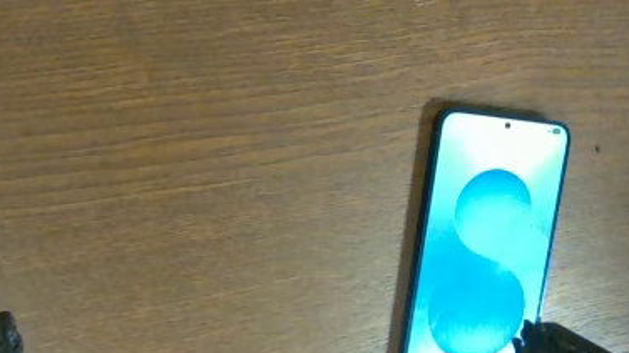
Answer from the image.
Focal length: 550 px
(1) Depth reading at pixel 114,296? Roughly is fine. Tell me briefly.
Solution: 251 millimeters or so.
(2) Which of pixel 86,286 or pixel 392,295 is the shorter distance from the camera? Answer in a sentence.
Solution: That's pixel 86,286.
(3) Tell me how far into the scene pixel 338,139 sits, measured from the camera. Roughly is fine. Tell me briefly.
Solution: Roughly 271 millimeters.
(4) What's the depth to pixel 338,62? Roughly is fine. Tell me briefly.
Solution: 265 millimeters or so.
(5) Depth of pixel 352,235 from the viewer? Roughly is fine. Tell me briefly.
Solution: About 280 millimeters.
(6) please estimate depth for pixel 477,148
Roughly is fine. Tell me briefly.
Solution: 282 millimeters from the camera.
